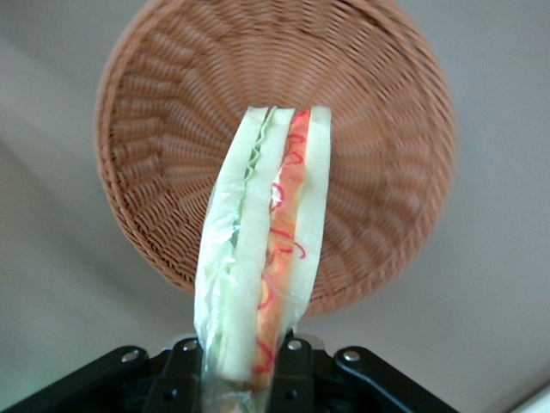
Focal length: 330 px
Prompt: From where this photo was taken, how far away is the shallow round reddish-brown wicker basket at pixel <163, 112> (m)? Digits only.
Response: 0.312

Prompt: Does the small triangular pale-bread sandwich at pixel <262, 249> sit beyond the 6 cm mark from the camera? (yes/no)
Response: Yes

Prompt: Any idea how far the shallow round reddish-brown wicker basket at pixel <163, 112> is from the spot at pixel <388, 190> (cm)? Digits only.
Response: 22.0

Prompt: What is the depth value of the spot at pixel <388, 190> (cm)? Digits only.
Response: 30.1

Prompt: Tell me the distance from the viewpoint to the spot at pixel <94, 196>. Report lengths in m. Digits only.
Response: 0.366

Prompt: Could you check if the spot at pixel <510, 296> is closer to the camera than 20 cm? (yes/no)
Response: No

